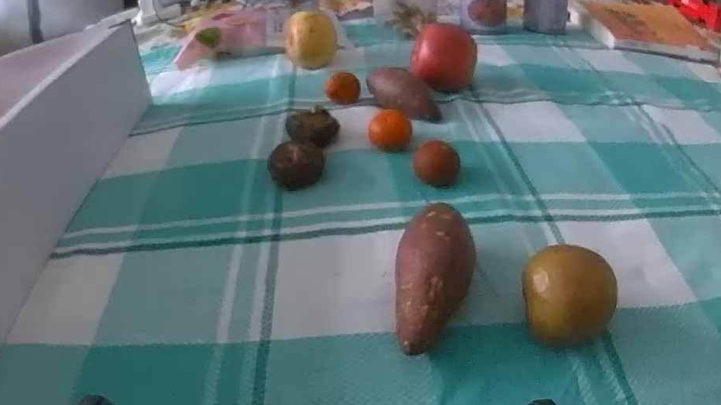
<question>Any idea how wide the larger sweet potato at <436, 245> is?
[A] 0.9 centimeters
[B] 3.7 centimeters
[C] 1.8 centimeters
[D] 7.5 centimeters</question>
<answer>B</answer>
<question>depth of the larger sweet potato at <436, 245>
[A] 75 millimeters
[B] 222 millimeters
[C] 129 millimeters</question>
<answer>B</answer>
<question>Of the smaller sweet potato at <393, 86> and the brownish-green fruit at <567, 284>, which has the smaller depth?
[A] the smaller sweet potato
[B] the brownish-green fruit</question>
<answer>B</answer>
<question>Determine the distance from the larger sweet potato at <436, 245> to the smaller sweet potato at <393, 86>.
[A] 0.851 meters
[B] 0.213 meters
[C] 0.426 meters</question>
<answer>B</answer>
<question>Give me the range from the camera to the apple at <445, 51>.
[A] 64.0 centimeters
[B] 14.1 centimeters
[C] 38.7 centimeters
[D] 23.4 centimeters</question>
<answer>C</answer>
